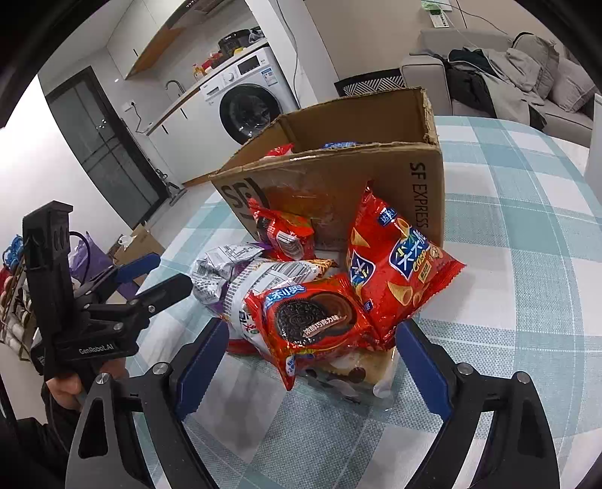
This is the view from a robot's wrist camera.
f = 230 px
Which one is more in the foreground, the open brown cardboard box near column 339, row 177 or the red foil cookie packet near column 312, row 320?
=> The red foil cookie packet is closer to the camera.
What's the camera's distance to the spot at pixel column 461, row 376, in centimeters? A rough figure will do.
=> It's roughly 6 centimeters from the lens.
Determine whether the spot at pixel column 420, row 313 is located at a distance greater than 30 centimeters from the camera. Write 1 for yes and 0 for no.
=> 0
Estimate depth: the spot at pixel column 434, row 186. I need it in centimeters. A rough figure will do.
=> 12 centimeters.
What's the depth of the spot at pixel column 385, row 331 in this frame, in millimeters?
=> Roughly 118 millimeters from the viewpoint.
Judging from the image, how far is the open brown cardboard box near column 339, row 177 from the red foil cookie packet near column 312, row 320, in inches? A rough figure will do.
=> About 4 inches apart.
